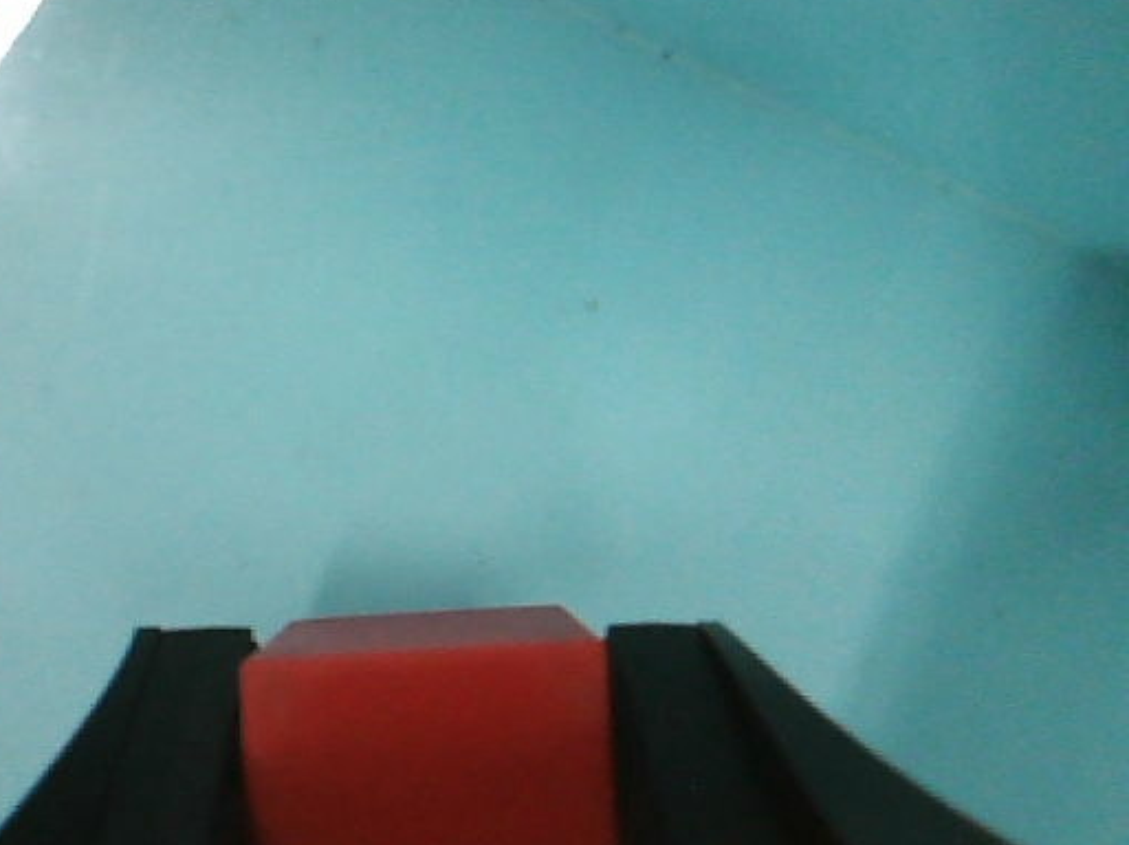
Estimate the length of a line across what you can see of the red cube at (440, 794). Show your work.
Physical size ≈ 3.1 cm
Opposite edges: (249, 805), (612, 786)
Apparent size = √((612 - 249)² + (805 - 786)²) = 363 px
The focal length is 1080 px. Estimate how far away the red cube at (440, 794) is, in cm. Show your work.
Depth = focal length · physical size / apparent size = 1080 · 3.1 / 363 = 9.2 cm
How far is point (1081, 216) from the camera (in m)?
0.158
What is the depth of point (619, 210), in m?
0.164
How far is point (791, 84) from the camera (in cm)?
16.1
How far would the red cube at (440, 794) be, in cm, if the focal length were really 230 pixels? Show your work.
Depth = focal length · physical size / apparent size = 230 · 3.1 / 363 = 2.0 cm
